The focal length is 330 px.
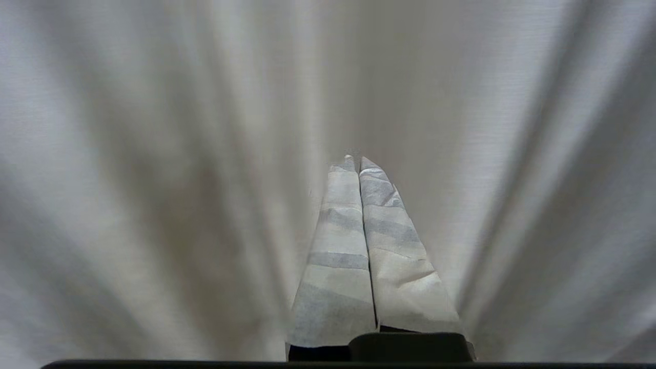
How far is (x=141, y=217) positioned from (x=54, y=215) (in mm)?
67

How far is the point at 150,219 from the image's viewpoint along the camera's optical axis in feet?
0.966

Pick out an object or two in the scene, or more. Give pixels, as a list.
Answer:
- curtains [154, 154]

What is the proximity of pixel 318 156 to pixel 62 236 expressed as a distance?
0.770ft

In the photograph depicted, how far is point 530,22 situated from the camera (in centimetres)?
22.5

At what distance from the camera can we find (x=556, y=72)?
246 mm

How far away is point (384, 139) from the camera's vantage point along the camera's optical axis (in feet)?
0.918

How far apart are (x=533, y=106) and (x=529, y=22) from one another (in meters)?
0.067

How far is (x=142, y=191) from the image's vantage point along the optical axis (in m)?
0.279

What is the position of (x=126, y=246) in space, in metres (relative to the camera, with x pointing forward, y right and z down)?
(0.306, -0.187, 0.053)

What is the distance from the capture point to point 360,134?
276mm

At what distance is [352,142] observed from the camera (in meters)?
0.280

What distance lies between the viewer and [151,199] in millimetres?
284

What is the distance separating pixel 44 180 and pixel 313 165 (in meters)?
0.214

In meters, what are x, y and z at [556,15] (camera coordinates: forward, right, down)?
(0.222, 0.153, -0.117)
